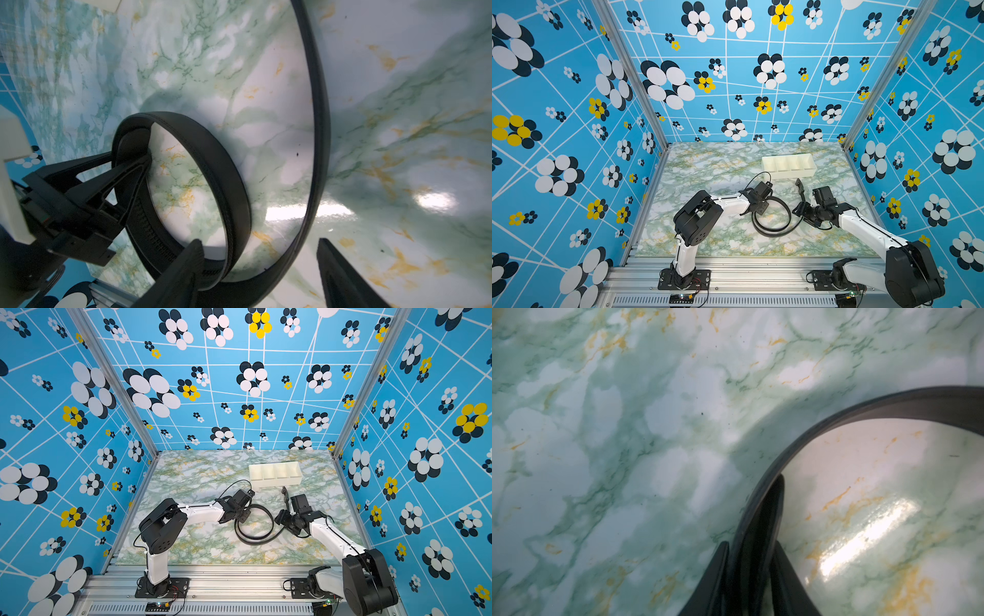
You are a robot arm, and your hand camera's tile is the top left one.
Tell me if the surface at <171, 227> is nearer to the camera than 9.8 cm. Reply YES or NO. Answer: NO
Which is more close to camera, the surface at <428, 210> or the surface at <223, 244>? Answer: The surface at <428, 210>
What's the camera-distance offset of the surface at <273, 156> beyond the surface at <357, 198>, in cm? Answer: 2.3 cm
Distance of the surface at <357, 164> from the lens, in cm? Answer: 10.8 cm
